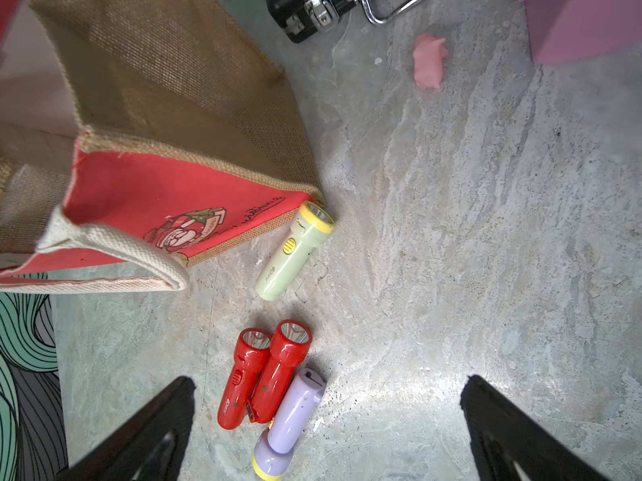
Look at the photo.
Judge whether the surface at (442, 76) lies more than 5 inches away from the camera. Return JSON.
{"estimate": true}
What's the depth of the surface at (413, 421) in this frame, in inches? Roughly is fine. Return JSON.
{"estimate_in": 11}
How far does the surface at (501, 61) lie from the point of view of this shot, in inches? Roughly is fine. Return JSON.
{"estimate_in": 10}
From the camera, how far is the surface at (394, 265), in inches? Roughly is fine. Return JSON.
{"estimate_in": 12}
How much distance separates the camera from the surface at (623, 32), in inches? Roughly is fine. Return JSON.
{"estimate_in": 8}
